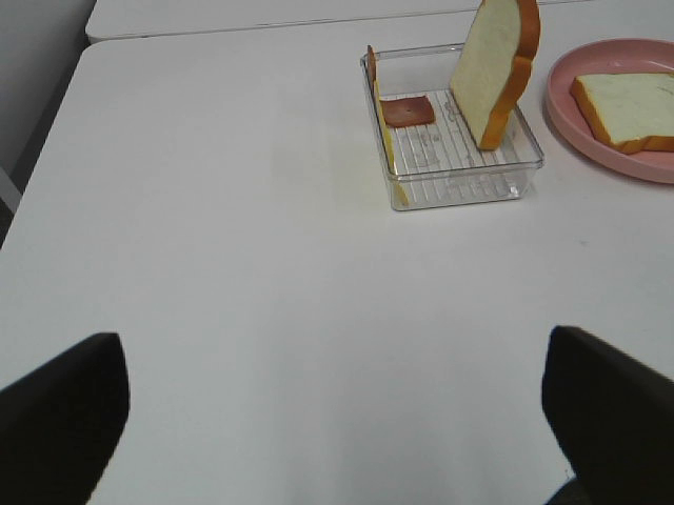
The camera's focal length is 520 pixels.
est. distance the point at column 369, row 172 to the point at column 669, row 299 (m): 0.27
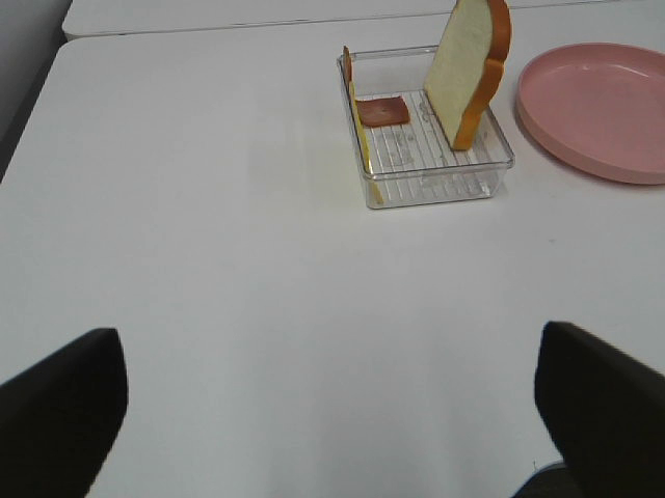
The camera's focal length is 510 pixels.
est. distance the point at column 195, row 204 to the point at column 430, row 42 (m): 0.38
